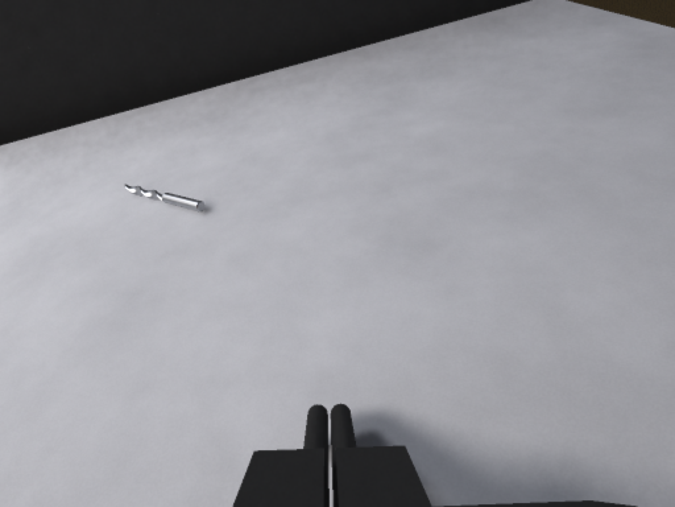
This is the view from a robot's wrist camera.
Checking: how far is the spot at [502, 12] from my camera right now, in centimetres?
Approximately 48.4 centimetres

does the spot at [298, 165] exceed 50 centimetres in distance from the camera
No

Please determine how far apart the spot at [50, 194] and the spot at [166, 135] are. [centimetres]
Approximately 10.6 centimetres

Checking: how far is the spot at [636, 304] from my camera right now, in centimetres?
Approximately 17.2 centimetres

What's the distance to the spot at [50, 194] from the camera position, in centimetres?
Approximately 34.7 centimetres

